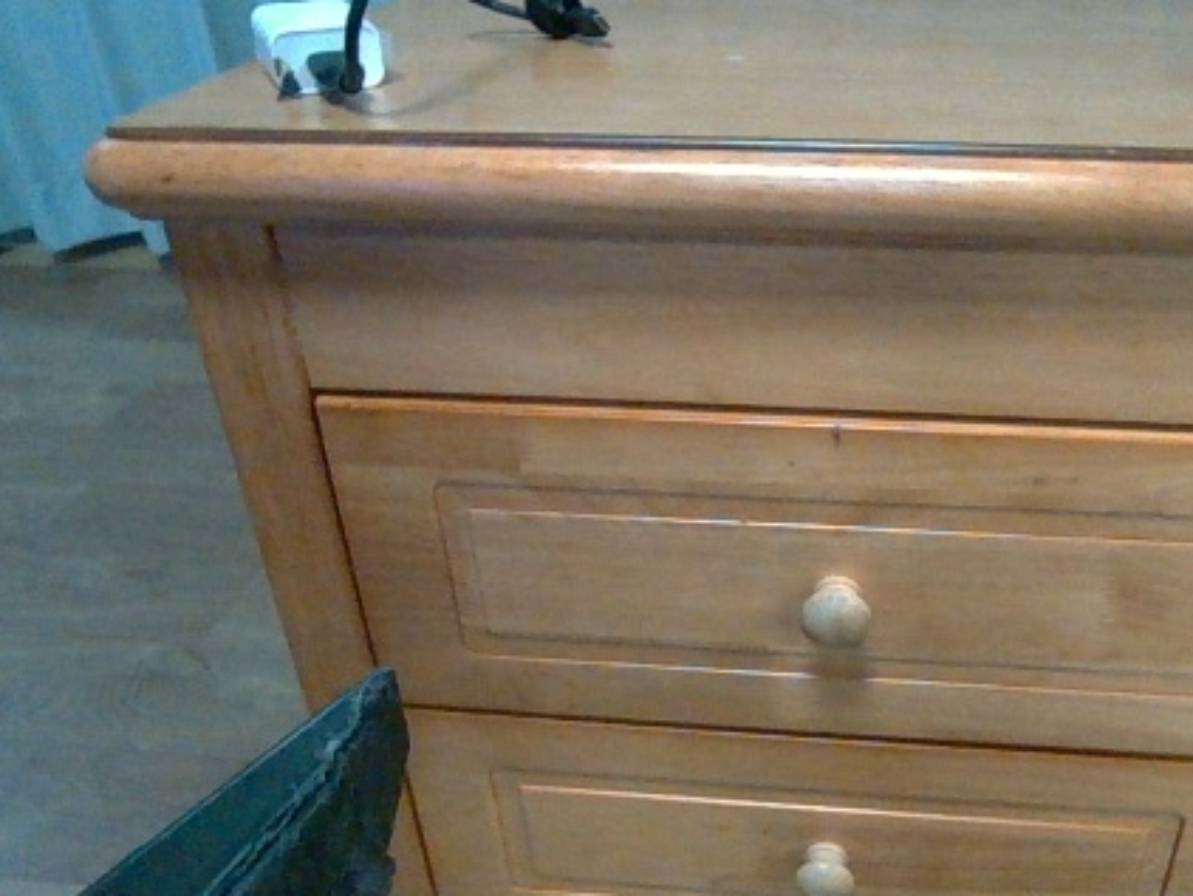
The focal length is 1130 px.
From the image, the width of the round pale knob at (x=832, y=609) is estimated at 1.0 inches.
In this image, the depth of the round pale knob at (x=832, y=609) is roughly 15.8 inches.
